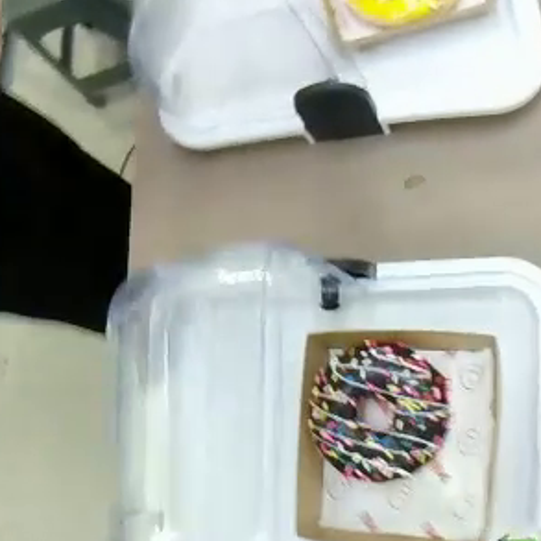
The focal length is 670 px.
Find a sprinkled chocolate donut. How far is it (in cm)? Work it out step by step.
Location: (390, 373)
Endpoints: (310, 405), (448, 417)
Size in pixels = √((448 − 310)² + (417 − 405)²) = 139 px
Real size ≈ 9.1 cm
Depth = focal length × real size ÷ size in pixels = 670 × 9.1 ÷ 139 = 43.9 cm
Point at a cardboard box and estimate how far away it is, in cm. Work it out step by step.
Location: (320, 344)
Endpoints: (300, 436), (498, 445)
Size in pixels = √((498 − 300)² + (445 − 436)²) = 198 px
Real size ≈ 13.3 cm
Depth = focal length × real size ÷ size in pixels = 670 × 13.3 ÷ 198 = 45.0 cm
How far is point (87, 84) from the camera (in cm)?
156.7
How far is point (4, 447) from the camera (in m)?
1.738
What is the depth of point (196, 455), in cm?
30.6
